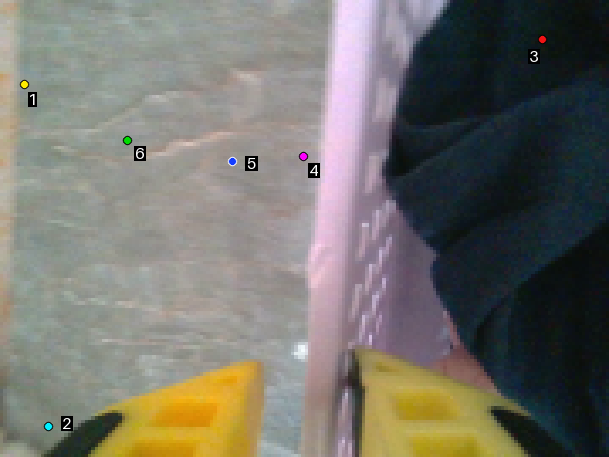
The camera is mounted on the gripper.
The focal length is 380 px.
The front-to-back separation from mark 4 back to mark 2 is 9.4 centimeters.
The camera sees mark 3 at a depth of 11.3 centimeters.
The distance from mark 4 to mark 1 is 14.7 centimeters.
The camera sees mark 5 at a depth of 15.9 centimeters.
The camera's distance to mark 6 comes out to 17.3 centimeters.
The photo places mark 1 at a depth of 18.3 centimeters.
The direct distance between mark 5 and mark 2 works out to 22.6 centimeters.
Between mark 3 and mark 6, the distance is 16.6 centimeters.
